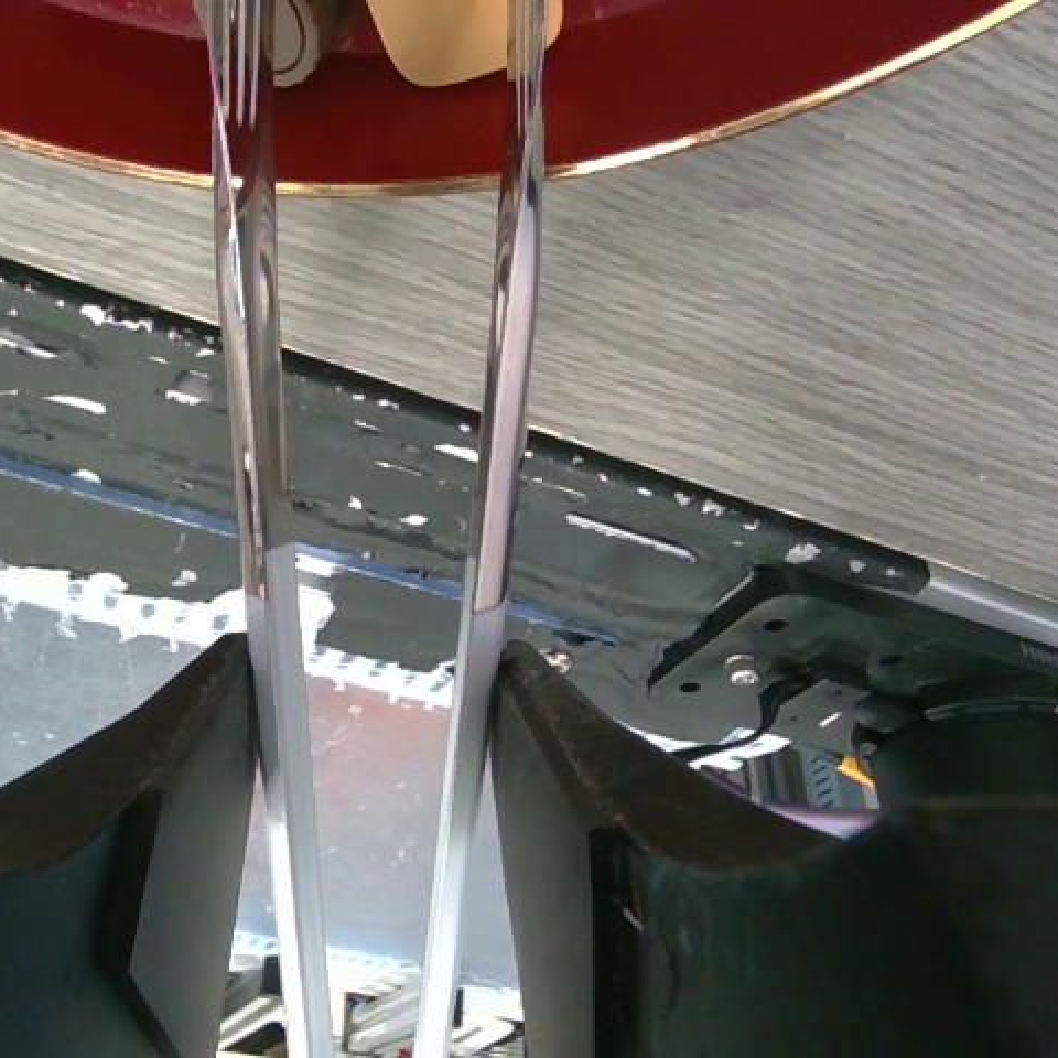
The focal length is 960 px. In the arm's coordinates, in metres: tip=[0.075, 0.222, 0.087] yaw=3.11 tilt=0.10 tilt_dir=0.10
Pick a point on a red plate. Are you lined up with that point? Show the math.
Red plate: pixel (67, 78)
Going straight down, the gripper lands at: (412, 325)
Offset right in the picture ≈ -0.053 m
Offset up in the picture ≈ 0.058 m
Picture right, in the arm's axes = (cos(yaw), sin(yaw)) = (cos(3.11), sin(3.11)) = (-1.000, 0.032)
Picture up, in the arm's axes = (-sin(yaw), cos(yaw)) = (-0.032, -1.000)
Move = offset right × picture right + offset up × picture up = -0.053 × (-1.000, 0.032) + 0.058 × (-0.032, -1.000) = (0.051, -0.060) m
New position = tip + move = (0.075, 0.222) + (0.051, -0.060) = (0.126, 0.162) m
Distance to move = √(0.051² + (-0.060)²) = 0.079 m
Lined up (within 0.02 m)? 0.079 ≥ 0.02, so no
